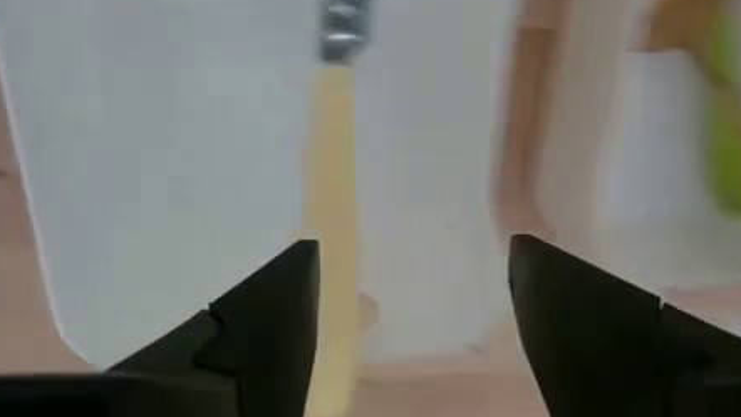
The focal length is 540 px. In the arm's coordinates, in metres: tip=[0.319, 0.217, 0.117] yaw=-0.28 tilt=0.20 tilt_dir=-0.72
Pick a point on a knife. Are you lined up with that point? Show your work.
Knife: pixel (331, 206)
Going straight down, the gripper lands at: (330, 84)
Offset right in the picture ≈ -0.001 m
Offset up in the picture ≈ -0.057 m
Picture right, in the arm's axes = (cos(yaw), sin(yaw)) = (cos(-0.28), sin(-0.28)) = (0.961, -0.276)
Picture up, in the arm's axes = (-sin(yaw), cos(yaw)) = (0.276, 0.961)
Move = offset right × picture right + offset up × picture up = -0.001 × (0.961, -0.276) + (-0.057) × (0.276, 0.961) = (-0.017, -0.055) m
Target = tip + move = (0.319, 0.217) + (-0.017, -0.055) = (0.302, 0.162) m
Distance to move = √((-0.017)² + (-0.055)²) = 0.058 m
Lined up (within 0.02 m)? 0.058 ≥ 0.02, so no
